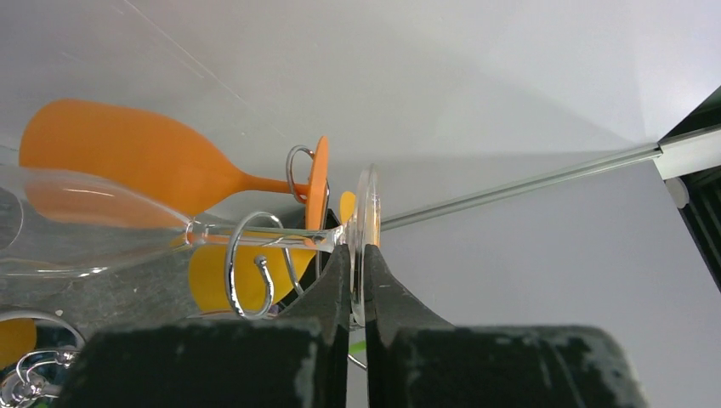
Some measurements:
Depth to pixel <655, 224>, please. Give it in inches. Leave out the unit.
33.0
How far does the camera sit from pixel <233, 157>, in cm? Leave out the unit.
53.1
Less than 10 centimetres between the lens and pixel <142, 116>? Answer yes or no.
No.
